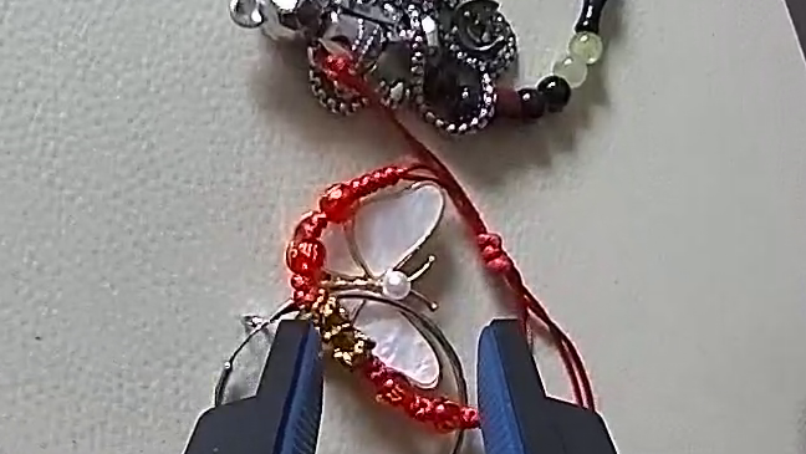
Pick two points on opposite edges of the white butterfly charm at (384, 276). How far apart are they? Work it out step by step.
True size ≈ 3.3 cm
Endpoints: (382, 360), (387, 192)
Size in the image = √((387 − 382)² + (360 − 192)²) = 168 px
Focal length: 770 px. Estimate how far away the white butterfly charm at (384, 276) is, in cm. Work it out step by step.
Distance = focal length × true size / size in the image = 770 × 3.3 / 168 = 15.1 cm
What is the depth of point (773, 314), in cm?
18.6
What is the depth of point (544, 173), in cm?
16.6
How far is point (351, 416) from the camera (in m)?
0.14
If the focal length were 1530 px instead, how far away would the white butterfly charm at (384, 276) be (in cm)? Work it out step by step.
Distance = focal length × true size / size in the image = 1530 × 3.3 / 168 = 30.1 cm
